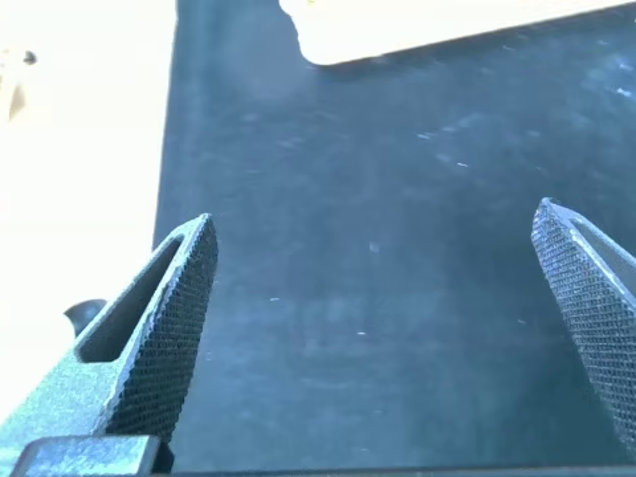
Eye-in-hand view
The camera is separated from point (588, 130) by three hundred forty-four millimetres.
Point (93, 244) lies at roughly four hundred sixty-four millimetres from the camera.
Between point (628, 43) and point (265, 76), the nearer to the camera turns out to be point (628, 43).
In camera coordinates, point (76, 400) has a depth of seventy-two millimetres.
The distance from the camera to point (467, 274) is three hundred thirty-nine millimetres.
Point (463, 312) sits three hundred thirty-one millimetres from the camera.
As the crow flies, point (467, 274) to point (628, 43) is two hundred fifty-three millimetres.
